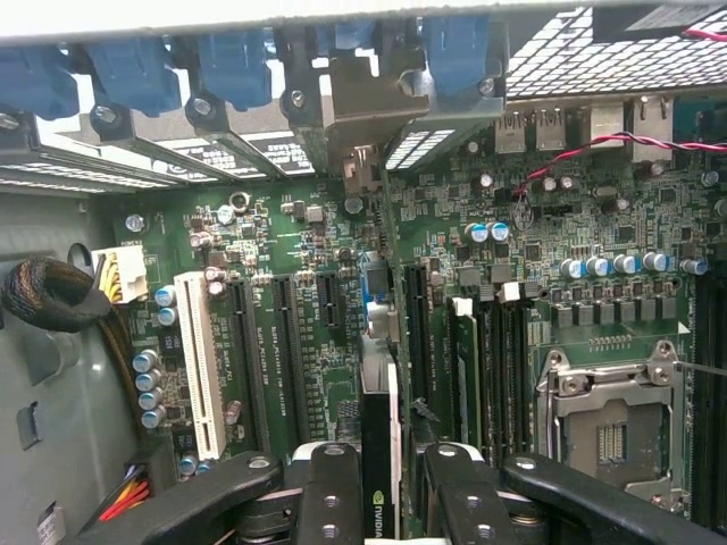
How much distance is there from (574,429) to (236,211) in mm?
196

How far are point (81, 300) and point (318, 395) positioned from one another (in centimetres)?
11.0

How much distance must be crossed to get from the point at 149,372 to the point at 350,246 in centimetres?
11.1

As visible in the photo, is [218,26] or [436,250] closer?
[218,26]

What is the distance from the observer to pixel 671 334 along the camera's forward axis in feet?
0.722

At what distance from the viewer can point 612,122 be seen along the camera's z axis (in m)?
0.179

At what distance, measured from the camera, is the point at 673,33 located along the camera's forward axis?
0.261 ft

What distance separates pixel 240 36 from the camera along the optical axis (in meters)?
0.078

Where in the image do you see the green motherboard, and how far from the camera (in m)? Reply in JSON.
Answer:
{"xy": [500, 203], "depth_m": 0.208}

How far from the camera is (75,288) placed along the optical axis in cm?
16.5

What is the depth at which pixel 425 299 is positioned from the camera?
0.683ft

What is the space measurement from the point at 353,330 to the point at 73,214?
0.429 feet

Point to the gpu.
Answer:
(379, 427)

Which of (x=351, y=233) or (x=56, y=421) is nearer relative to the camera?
(x=56, y=421)

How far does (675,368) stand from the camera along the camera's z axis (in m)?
0.220

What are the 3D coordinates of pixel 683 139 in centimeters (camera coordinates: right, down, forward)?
(14.8, -6.4, 20.4)

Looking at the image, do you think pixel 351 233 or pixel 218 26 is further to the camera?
pixel 351 233

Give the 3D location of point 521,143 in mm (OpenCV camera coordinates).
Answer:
(69, -58, 192)

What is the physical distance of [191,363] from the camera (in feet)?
0.656
